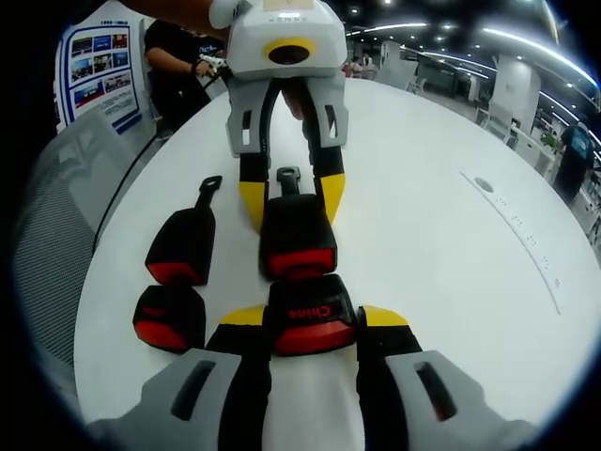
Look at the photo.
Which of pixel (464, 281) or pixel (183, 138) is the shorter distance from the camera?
pixel (464, 281)
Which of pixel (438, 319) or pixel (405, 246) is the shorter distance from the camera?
pixel (438, 319)
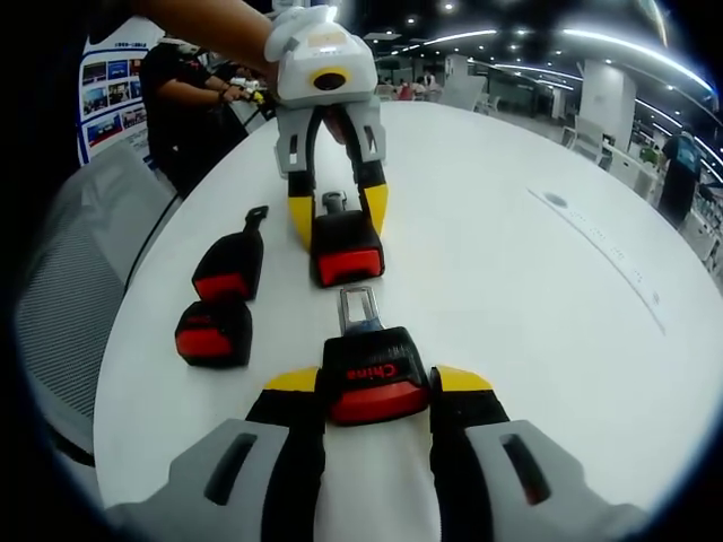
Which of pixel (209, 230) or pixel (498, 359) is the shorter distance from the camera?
pixel (498, 359)
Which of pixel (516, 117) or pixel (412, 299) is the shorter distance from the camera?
pixel (412, 299)
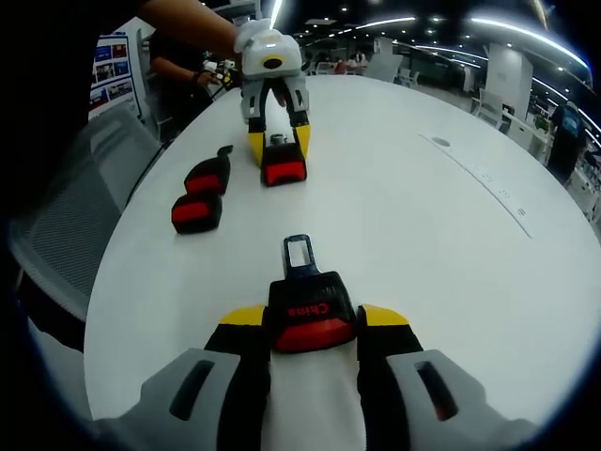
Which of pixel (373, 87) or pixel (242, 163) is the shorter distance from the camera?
pixel (242, 163)
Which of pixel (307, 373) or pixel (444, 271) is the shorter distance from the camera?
pixel (307, 373)
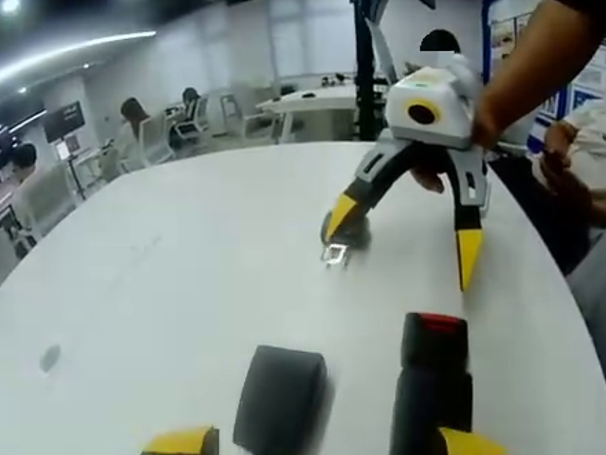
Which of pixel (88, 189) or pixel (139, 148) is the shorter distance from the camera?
pixel (139, 148)
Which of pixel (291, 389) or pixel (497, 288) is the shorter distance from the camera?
pixel (291, 389)
